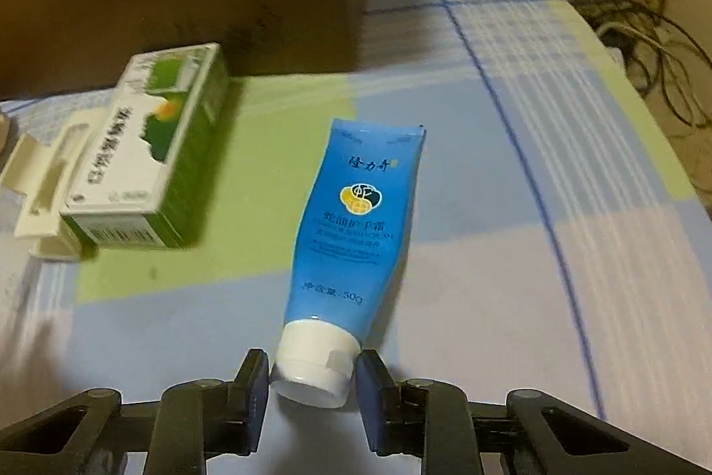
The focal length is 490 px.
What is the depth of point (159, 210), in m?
0.199
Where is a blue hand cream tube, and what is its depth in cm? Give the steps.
Location: (358, 206)
Edges: (295, 246), (392, 273)
Size in the image = √((392 - 295)² + (273 - 246)²) = 101 px
Physical size ≈ 3.8 cm
Distance from the camera = focal length · physical size / size in the image = 490 · 3.8 / 101 = 18.4 cm
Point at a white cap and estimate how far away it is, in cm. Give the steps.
Location: (315, 351)
Edges: (304, 403), (325, 322)
Size in the image = √((325 - 304)² + (403 - 322)²) = 84 px
Physical size ≈ 2.6 cm
Distance from the camera = focal length · physical size / size in the image = 490 · 2.6 / 84 = 15.2 cm
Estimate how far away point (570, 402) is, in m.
0.158
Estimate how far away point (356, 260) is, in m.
0.173
